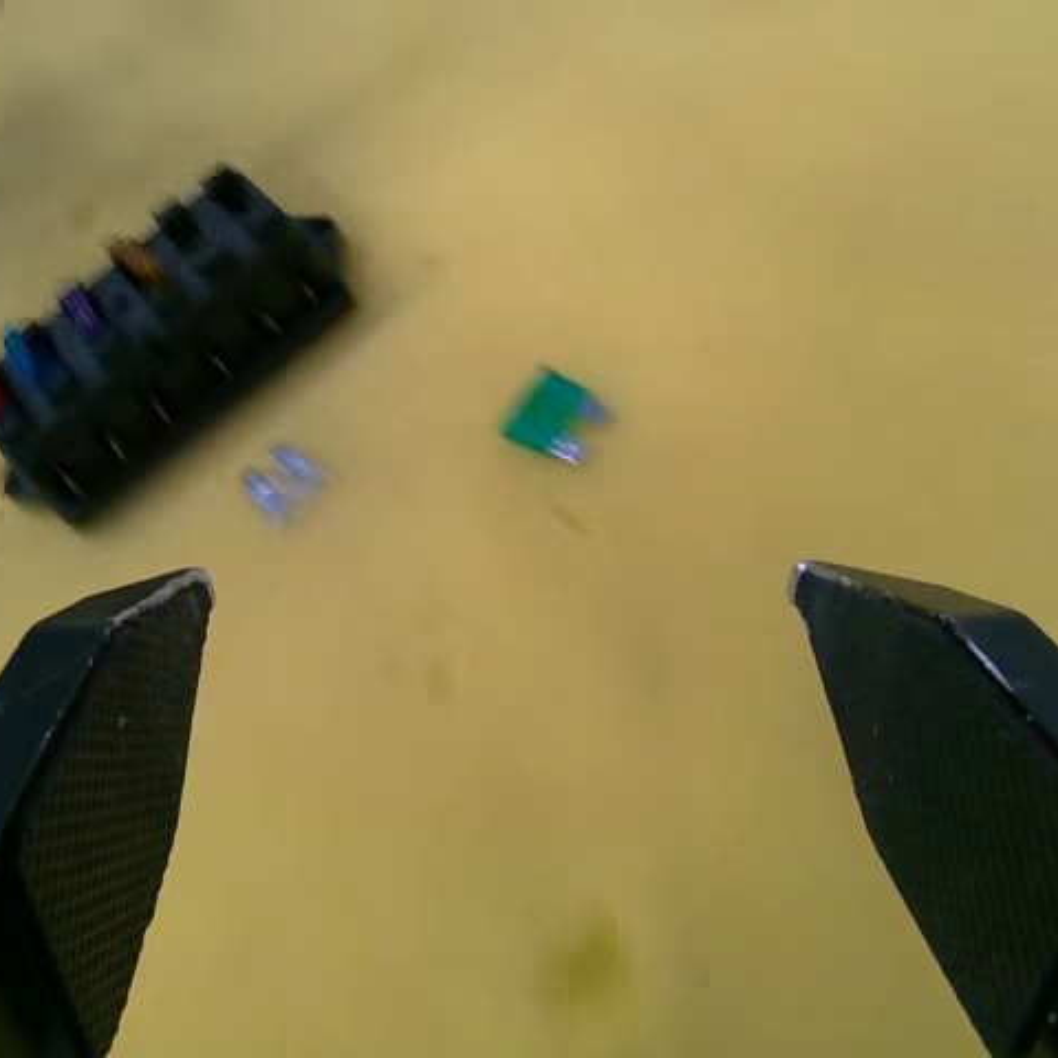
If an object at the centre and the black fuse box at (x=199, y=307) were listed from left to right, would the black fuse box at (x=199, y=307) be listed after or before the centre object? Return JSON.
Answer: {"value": "before"}
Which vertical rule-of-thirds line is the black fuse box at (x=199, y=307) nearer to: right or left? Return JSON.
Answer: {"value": "left"}
